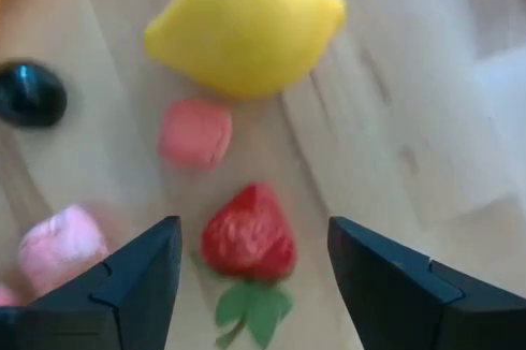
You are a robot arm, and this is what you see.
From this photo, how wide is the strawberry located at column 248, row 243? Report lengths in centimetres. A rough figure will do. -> 3 centimetres, roughly.
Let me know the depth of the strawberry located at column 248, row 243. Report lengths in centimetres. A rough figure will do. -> Depth: 11 centimetres.
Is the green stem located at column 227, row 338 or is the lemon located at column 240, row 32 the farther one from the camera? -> The green stem, by depth.
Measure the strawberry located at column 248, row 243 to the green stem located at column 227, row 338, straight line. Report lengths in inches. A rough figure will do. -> Approximately 2 inches.
